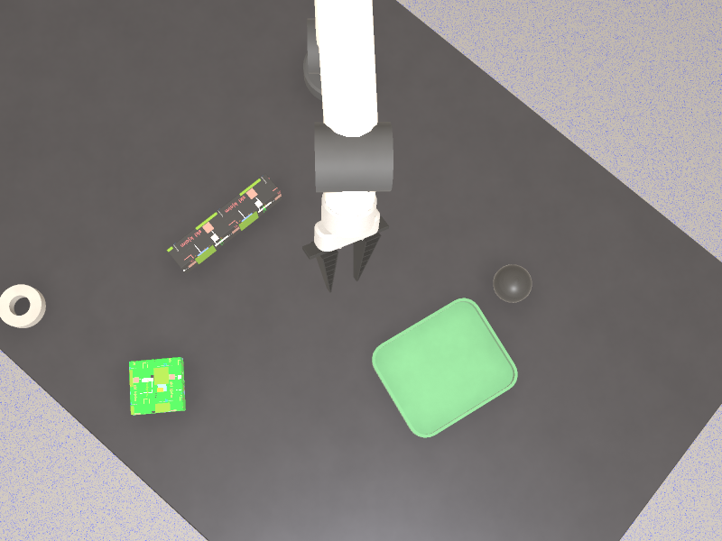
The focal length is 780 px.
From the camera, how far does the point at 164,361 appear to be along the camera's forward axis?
1.192 meters

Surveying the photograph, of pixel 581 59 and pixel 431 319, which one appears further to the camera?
pixel 581 59

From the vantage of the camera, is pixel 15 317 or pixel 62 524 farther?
pixel 62 524

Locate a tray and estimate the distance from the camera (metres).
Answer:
[444,367], 1.230 metres

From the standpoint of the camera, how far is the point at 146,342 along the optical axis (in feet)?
4.010

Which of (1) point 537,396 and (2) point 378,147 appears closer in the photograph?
(2) point 378,147

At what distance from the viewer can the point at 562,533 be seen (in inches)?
46.91

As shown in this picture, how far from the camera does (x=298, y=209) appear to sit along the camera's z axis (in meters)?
1.274

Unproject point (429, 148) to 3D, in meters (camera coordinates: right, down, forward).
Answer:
(0.114, -0.205, 1.304)

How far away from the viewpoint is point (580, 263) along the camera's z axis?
127.6cm

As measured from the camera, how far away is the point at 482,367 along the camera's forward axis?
4.045 ft

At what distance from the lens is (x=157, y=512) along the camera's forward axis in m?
1.791

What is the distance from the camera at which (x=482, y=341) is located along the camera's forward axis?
1.241 metres

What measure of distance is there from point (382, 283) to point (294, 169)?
9.45 inches

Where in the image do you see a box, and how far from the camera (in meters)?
(225, 224), 1.213 meters

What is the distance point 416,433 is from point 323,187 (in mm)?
468

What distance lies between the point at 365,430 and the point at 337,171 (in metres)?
0.480

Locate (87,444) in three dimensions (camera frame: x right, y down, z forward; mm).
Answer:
(-639, 406, 1814)

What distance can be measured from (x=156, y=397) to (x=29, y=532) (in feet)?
2.764
